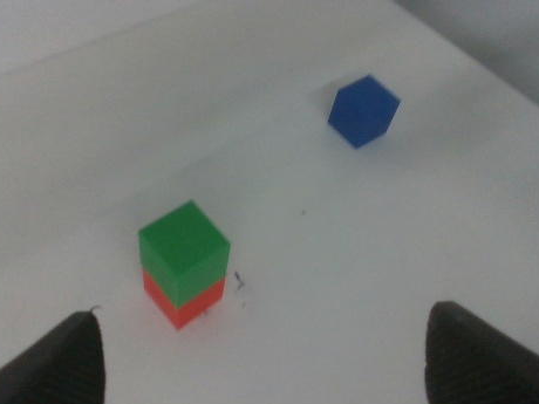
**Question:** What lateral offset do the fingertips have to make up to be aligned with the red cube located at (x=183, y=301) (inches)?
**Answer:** Close to 2 in to the left.

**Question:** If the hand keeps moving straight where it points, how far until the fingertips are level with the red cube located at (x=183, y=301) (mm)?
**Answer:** About 273 mm, forward only.

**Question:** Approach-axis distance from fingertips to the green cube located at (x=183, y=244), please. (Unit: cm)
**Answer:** Approximately 27 cm.

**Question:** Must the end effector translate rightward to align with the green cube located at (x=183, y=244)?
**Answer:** No.

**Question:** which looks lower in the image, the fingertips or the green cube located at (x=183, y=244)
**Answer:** In the image, the fingertips appear lower than the green cube located at (x=183, y=244).

